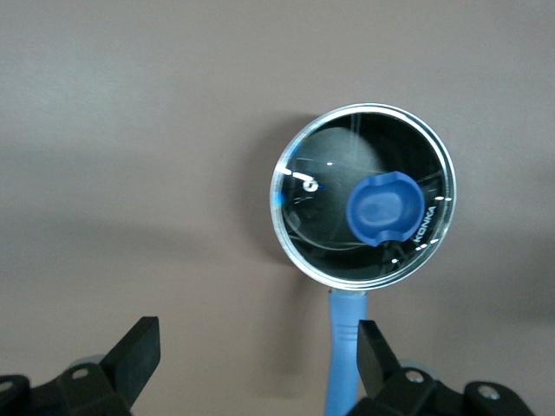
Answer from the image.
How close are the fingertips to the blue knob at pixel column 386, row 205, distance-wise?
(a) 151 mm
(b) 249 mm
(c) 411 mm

a

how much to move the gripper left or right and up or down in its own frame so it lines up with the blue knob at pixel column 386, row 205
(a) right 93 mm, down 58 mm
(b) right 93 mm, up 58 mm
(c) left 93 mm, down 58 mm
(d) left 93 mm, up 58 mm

b

